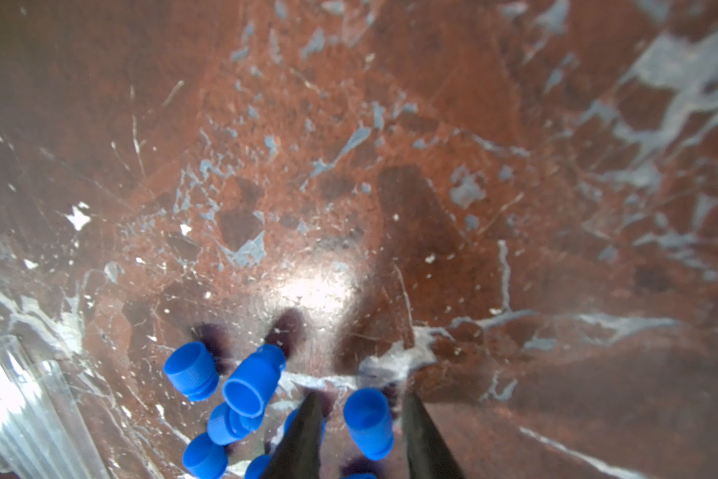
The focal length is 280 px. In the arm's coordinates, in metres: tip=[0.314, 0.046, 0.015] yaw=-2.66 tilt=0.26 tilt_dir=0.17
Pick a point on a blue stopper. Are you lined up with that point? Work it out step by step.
Blue stopper: pixel (367, 411)
Where the gripper would land: (361, 404)
Gap right in the image ≈ 0.002 m
Gap up in the image ≈ -0.002 m
Image right, in the arm's axes = (cos(yaw), sin(yaw)) = (cos(-2.66), sin(-2.66)) = (-0.886, -0.463)
Image up, in the arm's axes = (-sin(yaw), cos(yaw)) = (0.463, -0.886)
Move = gap right × image right + gap up × image up = 0.002 × (-0.886, -0.463) + (-0.002) × (0.463, -0.886) = (-0.003, 0.001) m
Goal = tip + move = (0.314, 0.046) + (-0.003, 0.001) = (0.311, 0.047) m
Length of the move = √((-0.003)² + 0.001²) = 0.003 m
Lined up (within 0.02 m)? 0.003 < 0.02, so yes
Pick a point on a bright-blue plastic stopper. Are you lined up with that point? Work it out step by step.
Bright-blue plastic stopper: pixel (190, 370)
Where the gripper would land: (361, 404)
Gap right in the image ≈ -0.066 m
Gap up in the image ≈ 0.001 m
Image right, in the arm's axes = (cos(yaw), sin(yaw)) = (cos(-2.66), sin(-2.66)) = (-0.886, -0.463)
Image up, in the arm's axes = (-sin(yaw), cos(yaw)) = (0.463, -0.886)
Move = gap right × image right + gap up × image up = -0.066 × (-0.886, -0.463) + 0.001 × (0.463, -0.886) = (0.059, 0.030) m
Goal = tip + move = (0.314, 0.046) + (0.059, 0.030) = (0.373, 0.076) m
Length of the move = √(0.059² + 0.030²) = 0.066 m
Lined up (within 0.02 m)? 0.066 ≥ 0.02, so no
